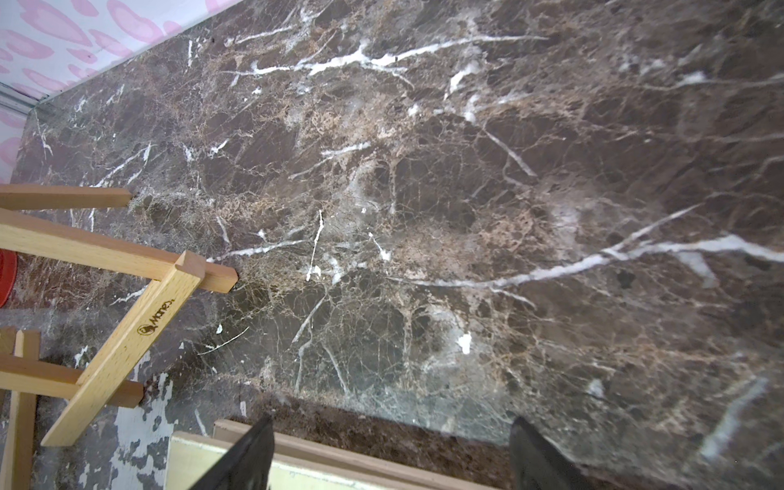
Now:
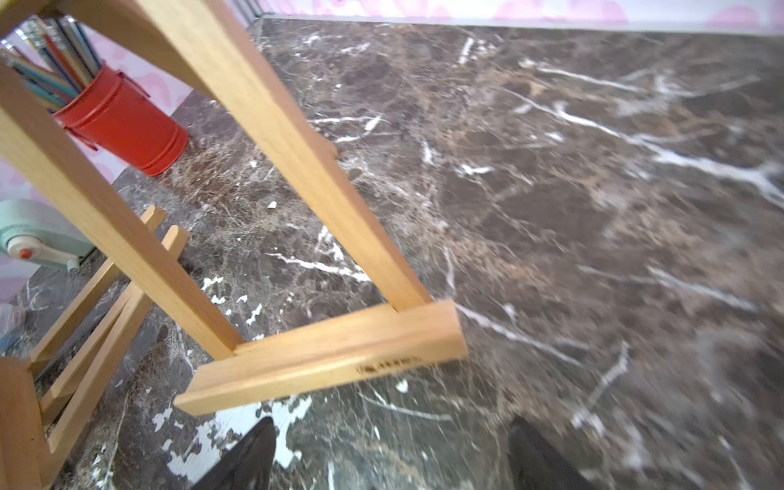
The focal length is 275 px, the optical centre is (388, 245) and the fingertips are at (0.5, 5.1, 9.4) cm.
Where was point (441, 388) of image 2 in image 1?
[239, 313]
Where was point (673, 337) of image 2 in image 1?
[340, 189]
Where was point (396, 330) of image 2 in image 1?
[157, 291]
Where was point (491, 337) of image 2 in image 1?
[256, 258]
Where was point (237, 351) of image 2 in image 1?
[79, 381]
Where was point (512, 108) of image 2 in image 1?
[228, 84]
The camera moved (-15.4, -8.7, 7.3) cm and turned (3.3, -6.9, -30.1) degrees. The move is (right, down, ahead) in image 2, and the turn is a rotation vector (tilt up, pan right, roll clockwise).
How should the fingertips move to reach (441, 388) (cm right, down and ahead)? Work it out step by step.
Same point in image 1: (239, 313)
Lens distortion: small
With the camera's turn undone = (239, 313) rotated by (-3.3, 6.9, 30.1) degrees = (260, 253)
Disparity in x = 260 - 441 = -181 px
Pixels from centre = 260 - 388 = -128 px
Depth = (focal length * move right - pixels from centre * move ahead) / disparity = (275 * (-15.4) - (-128) * 7.3) / (-181) = (-4235 - (-934.4)) / (-181) = -3300.6 / (-181) = 18.2 cm
Right of the camera: about 3.5 cm
Down from the camera: about 8.9 cm
Offset = (right, down, depth) - fingertips = (3.5, 8.9, 18.2) - (0.5, 5.1, 9.4) = (3.0, 3.8, 8.8) cm
If I closed now, would that point be between the fingertips? no
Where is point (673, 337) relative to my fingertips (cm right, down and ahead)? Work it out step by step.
Same point in image 1: (340, 189)
Lens distortion: small
With the camera's turn undone = (340, 189) rotated by (-3.3, 6.9, 30.1) degrees = (402, 197)
Disparity in x = 402 - 673 = -271 px
Pixels from centre = 402 - 388 = 14 px
Depth = (focal length * move right - pixels from centre * move ahead) / disparity = (275 * (-15.4) - 14 * 7.3) / (-271) = (-4235 - 102.2) / (-271) = -4337.2 / (-271) = 16.0 cm
Right of the camera: about 16.7 cm
Down from the camera: about 5.0 cm
Offset = (right, down, depth) - fingertips = (16.7, 5.0, 16.0) - (0.5, 5.1, 9.4) = (16.2, -0.1, 6.6) cm
If I closed now, would that point be between the fingertips? no
